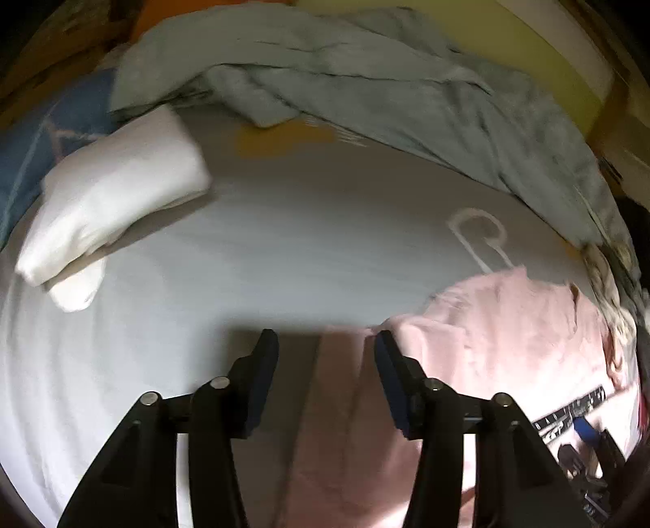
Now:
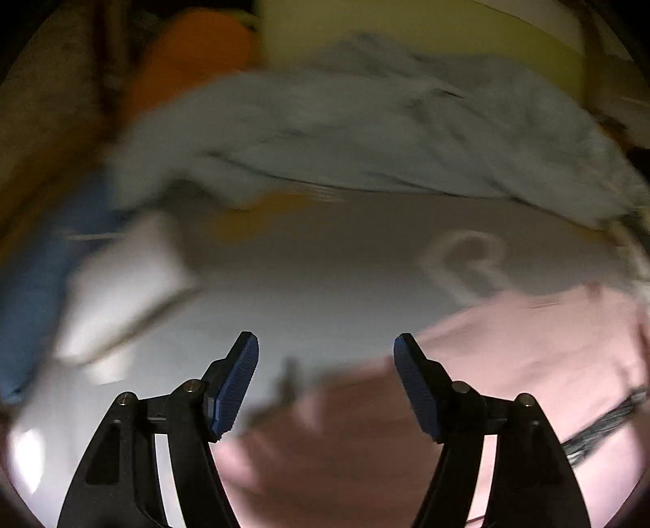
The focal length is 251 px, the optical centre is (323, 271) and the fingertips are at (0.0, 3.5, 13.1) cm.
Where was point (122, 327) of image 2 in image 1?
[105, 234]
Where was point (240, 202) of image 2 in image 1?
[262, 121]
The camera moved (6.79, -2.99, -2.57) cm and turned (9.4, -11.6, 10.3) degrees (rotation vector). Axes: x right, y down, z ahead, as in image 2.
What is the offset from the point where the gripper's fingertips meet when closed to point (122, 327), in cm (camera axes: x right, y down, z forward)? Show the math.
Same point in image 1: (105, 234)
Lens distortion: too large to triangulate
Depth by eye: about 16.3 cm
Right of the camera: about -17.6 cm
Down from the camera: about 4.9 cm
Offset = (right, down, depth) - fingertips = (-17.6, 4.9, 16.3) - (0.0, 3.5, 13.1) = (-17.6, 1.4, 3.2) cm
Would closing now pinch that exact spot? no
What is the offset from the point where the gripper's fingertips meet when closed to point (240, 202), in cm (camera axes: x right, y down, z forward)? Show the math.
Same point in image 1: (262, 121)
Lens distortion: too large to triangulate
Depth by eye: about 32.5 cm
Right of the camera: about -11.5 cm
Down from the camera: about -9.6 cm
Offset = (right, down, depth) - fingertips = (-11.5, -9.6, 32.5) - (0.0, 3.5, 13.1) = (-11.5, -13.1, 19.4) cm
Would closing now pinch that exact spot? no
